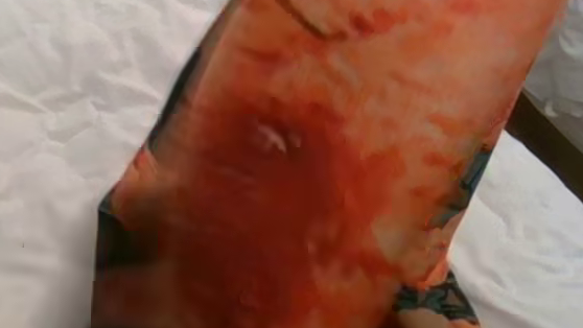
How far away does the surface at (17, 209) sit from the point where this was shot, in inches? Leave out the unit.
22.9
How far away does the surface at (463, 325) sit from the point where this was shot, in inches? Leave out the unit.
23.7
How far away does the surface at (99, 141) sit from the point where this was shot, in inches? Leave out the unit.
25.5
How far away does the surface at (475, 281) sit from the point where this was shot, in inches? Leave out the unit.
26.0
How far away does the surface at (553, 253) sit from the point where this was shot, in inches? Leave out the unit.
28.0
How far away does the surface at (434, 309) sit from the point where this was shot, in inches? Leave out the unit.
23.8
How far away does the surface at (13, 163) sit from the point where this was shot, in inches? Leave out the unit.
23.8
